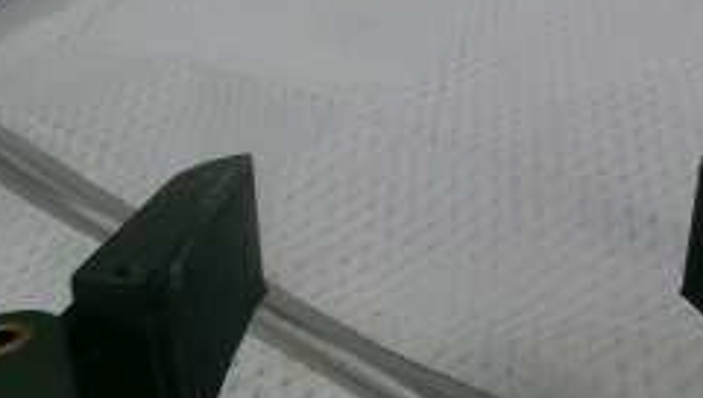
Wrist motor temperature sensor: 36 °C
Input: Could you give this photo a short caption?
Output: Open gripper over a grey tube-like strip
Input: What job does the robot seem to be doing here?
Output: Possibly picking up the grey strip
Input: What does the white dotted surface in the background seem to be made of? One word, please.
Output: Fabric
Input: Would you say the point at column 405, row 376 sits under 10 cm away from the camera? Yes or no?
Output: No.
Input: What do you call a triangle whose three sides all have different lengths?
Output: A scalene triangle
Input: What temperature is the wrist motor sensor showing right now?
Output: The wrist motor sensor reads 36 °C.
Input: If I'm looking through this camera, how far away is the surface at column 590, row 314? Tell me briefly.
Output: Close to 15.8 cm.
